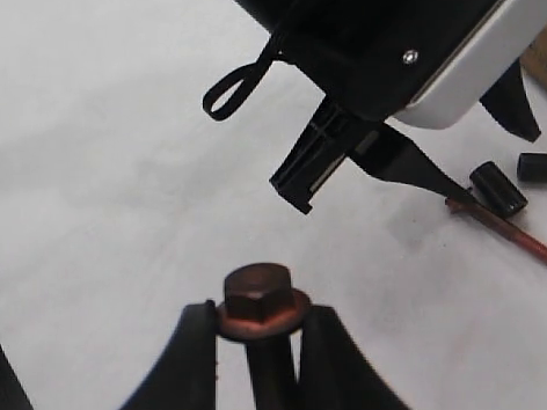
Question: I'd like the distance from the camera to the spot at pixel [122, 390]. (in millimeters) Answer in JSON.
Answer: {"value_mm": 380}

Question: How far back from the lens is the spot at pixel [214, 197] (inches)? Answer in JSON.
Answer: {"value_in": 16.4}

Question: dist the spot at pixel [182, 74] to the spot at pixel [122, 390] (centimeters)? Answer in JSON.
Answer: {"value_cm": 24.5}

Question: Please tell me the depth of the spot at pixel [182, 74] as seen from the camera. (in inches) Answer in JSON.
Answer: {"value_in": 18.2}

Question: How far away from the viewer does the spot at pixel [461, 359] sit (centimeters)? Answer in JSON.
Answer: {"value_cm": 34.2}

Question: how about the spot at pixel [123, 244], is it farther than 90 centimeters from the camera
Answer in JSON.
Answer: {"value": false}

